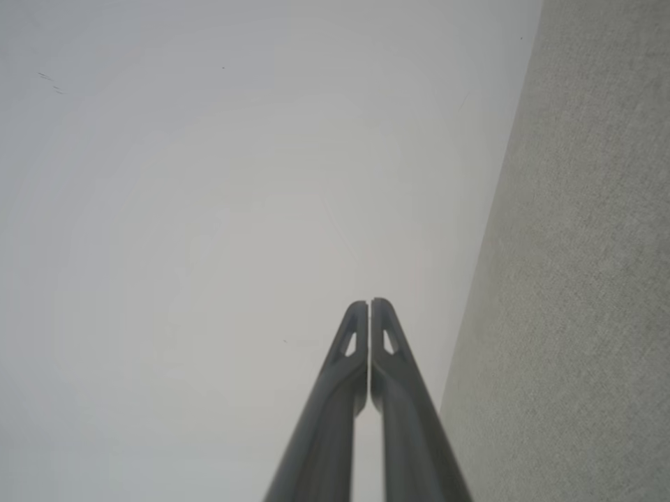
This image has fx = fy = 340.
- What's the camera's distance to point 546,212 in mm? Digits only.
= 237
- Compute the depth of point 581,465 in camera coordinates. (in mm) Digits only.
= 187
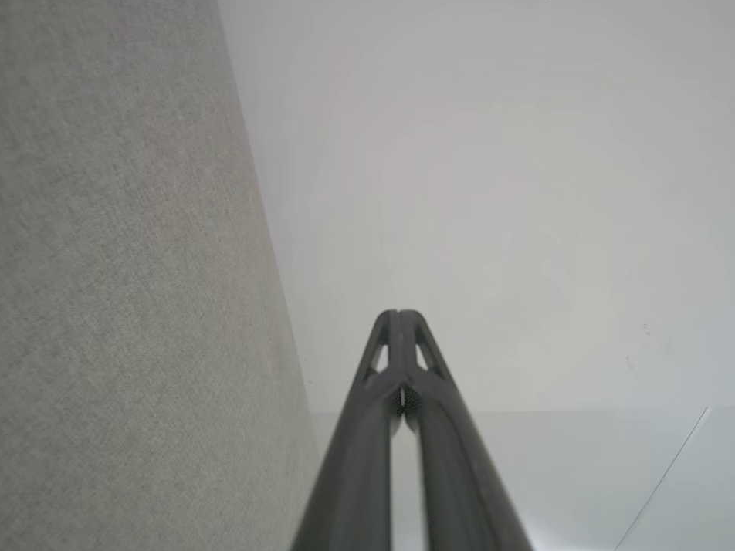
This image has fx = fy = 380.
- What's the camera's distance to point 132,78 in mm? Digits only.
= 192
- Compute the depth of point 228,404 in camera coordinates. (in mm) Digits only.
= 248
